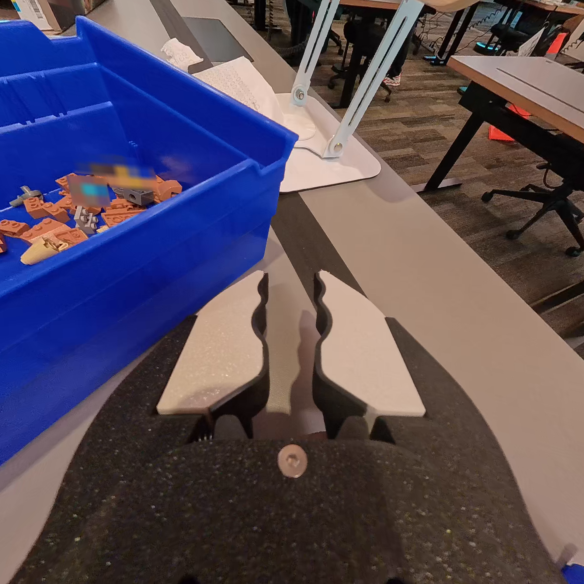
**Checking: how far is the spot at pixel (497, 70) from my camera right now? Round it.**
Somewhere near 112 centimetres.

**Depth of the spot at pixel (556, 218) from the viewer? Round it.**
Estimated at 180 centimetres.

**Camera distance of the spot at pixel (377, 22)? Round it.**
Around 205 centimetres.

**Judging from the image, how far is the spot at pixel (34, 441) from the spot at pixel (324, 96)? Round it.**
About 311 centimetres apart.

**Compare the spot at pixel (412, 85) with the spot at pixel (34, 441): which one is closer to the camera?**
The spot at pixel (34, 441).

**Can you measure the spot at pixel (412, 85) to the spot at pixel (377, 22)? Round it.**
It's about 122 centimetres.

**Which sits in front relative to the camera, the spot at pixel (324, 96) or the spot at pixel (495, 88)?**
Pretty sure it's the spot at pixel (495, 88).

